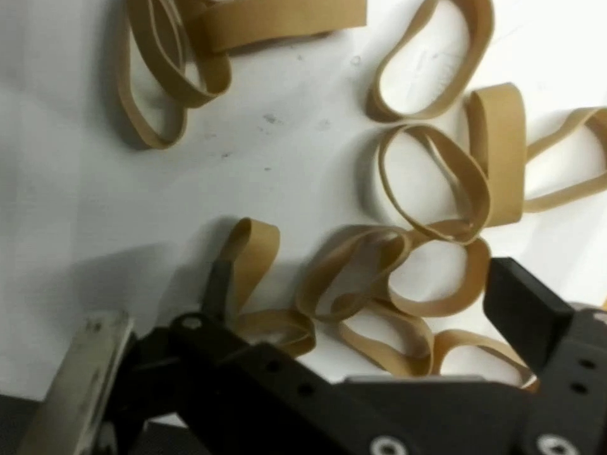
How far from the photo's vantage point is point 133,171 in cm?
17.7

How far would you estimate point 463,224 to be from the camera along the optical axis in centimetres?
19.0

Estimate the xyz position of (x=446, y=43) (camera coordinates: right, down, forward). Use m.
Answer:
(0.051, -0.066, 0.169)

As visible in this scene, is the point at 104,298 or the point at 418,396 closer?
the point at 418,396

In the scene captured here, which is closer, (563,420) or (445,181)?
(563,420)

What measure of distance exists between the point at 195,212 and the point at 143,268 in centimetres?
3.4

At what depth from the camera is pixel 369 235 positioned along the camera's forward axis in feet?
0.63

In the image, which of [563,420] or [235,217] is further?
[235,217]

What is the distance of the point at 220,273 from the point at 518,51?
13.3 cm

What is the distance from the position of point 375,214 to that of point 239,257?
0.06m

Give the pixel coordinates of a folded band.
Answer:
(257, 253)

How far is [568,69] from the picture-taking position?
0.17m

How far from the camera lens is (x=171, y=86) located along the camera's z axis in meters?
0.15

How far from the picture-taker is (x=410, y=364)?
214 millimetres

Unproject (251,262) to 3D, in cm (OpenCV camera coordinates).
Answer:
(-2.1, 1.4, 18.6)

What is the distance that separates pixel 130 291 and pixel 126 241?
24 millimetres

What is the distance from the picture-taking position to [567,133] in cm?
17.8

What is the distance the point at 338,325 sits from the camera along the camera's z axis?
0.686ft
